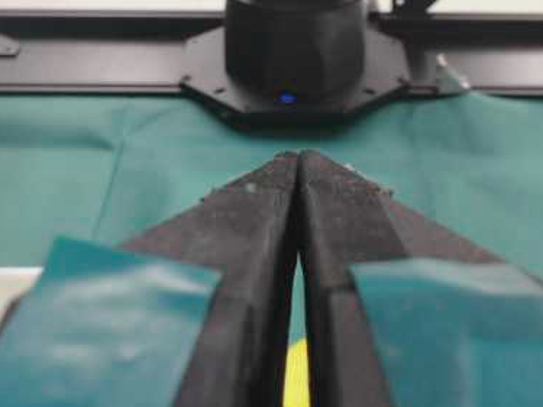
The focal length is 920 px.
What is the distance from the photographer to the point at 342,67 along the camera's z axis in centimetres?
75.7

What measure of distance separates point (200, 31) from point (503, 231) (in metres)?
0.392

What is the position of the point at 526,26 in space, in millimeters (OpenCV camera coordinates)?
(244, -169, 872)

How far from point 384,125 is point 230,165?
0.134m

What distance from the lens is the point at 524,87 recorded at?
78.2 centimetres

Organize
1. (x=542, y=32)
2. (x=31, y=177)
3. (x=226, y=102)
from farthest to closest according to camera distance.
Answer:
(x=542, y=32)
(x=226, y=102)
(x=31, y=177)

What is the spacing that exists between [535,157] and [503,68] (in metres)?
0.153

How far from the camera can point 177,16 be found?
0.880 meters

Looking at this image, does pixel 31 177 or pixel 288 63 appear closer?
pixel 31 177

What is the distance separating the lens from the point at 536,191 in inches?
25.71

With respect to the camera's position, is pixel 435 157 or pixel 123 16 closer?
pixel 435 157

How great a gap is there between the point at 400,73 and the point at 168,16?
24.2 centimetres

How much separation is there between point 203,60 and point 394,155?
0.678 feet

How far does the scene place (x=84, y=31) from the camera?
0.882 m

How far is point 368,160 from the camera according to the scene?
27.13 inches

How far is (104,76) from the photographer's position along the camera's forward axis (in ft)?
2.646

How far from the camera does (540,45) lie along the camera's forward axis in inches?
33.96

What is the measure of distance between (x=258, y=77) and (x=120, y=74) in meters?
0.133

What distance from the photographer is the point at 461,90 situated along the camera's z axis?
763 mm

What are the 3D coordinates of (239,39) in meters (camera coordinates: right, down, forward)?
(-0.026, -0.135, 0.753)

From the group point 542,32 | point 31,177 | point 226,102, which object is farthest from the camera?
point 542,32

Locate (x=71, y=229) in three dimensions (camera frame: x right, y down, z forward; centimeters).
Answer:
(-13.4, 1.7, 62.0)

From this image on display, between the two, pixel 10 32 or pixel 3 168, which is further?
pixel 10 32
